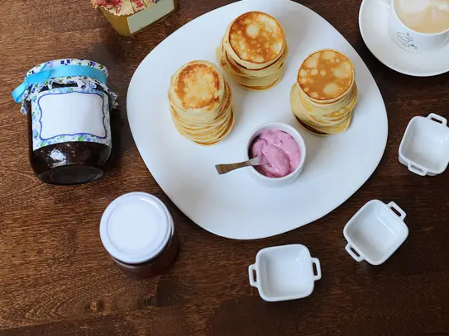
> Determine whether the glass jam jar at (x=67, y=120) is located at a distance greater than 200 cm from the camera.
Nope
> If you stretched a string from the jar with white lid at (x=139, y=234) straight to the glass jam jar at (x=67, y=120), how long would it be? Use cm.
About 14 cm
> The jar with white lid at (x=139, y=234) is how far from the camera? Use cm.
About 85 cm
